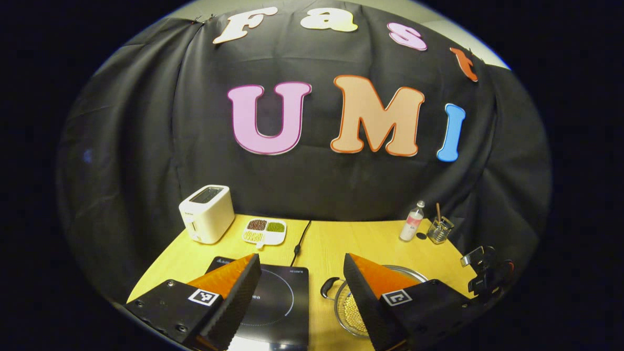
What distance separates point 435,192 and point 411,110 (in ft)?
1.477

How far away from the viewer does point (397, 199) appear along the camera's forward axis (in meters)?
0.655

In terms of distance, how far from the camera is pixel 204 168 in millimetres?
599

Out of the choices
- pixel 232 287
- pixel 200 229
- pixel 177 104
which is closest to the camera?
pixel 232 287

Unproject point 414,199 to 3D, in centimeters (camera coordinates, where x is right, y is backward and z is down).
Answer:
(47.1, -65.8, 11.8)

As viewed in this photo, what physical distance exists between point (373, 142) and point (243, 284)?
57.9cm

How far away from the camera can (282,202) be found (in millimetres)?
655

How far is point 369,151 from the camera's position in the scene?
57.4 centimetres

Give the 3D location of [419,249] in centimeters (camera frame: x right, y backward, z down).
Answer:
(43.7, -50.9, 32.6)

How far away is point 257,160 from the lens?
59.0 centimetres

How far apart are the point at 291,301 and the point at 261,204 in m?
0.459

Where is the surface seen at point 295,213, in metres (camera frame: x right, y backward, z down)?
(-0.065, -0.674, 0.176)

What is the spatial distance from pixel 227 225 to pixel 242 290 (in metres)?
0.568

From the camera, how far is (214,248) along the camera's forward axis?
17.62 inches

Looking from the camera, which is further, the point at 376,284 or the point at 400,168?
the point at 400,168

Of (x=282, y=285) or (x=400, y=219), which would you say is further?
(x=400, y=219)

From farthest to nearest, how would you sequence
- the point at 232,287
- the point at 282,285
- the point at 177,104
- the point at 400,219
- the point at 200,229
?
the point at 400,219 > the point at 177,104 > the point at 200,229 > the point at 282,285 > the point at 232,287

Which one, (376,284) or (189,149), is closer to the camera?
(376,284)

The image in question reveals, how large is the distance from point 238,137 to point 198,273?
0.540m

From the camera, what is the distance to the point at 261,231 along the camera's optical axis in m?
0.574

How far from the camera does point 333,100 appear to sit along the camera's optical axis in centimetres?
50.8

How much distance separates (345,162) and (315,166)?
0.111m

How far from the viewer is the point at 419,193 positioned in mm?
645
